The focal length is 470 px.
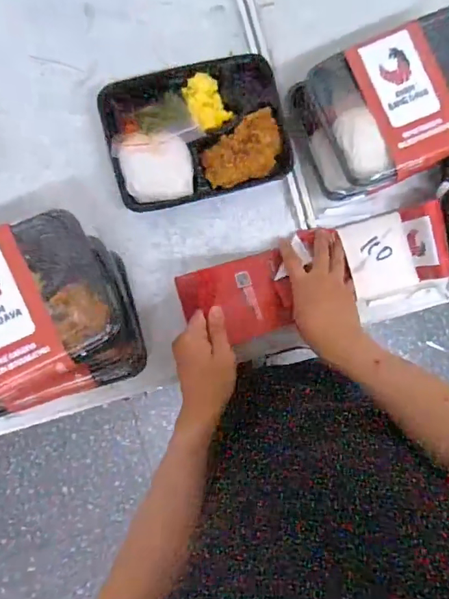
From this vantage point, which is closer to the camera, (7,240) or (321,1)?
(7,240)

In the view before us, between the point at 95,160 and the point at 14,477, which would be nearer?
the point at 95,160

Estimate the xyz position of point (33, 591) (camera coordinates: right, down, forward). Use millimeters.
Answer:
(-583, 892, 1466)

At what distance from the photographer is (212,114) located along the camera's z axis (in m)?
0.650

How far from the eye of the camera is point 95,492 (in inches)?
58.72

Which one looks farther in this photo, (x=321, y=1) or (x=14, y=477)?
(x=14, y=477)

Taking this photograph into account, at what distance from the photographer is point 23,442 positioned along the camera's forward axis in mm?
1481

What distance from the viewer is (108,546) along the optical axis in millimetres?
1470

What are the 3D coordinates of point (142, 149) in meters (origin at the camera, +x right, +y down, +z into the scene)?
(-0.102, -0.189, 0.603)

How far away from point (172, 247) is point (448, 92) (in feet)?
1.311

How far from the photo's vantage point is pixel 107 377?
585 millimetres

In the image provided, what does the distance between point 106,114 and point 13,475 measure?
1.276 metres

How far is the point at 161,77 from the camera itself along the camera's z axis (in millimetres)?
614

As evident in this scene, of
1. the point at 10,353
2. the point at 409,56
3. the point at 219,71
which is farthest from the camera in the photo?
the point at 219,71

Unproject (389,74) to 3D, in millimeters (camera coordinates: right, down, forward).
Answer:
(202, -275, 575)

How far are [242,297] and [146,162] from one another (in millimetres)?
211

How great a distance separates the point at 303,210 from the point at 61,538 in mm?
1334

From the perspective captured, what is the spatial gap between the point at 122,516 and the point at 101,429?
279 mm

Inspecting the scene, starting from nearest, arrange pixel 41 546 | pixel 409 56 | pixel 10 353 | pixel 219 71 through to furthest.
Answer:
1. pixel 10 353
2. pixel 409 56
3. pixel 219 71
4. pixel 41 546

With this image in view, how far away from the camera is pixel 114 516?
1.486 meters

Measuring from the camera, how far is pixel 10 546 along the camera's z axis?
1.483 metres

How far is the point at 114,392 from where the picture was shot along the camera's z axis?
66.4 centimetres

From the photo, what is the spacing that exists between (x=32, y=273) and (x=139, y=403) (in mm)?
1042
